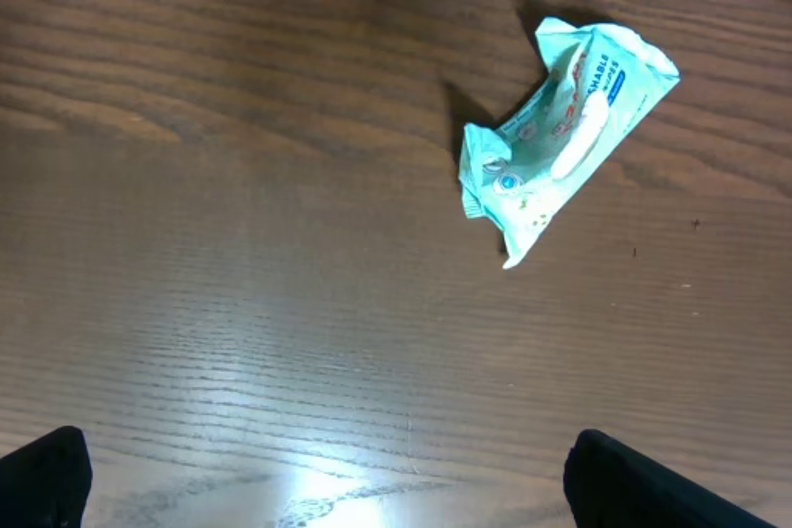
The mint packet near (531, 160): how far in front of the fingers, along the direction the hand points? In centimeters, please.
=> approximately 16.8 centimeters
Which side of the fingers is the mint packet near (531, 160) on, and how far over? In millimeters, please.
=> right by 98 millimeters
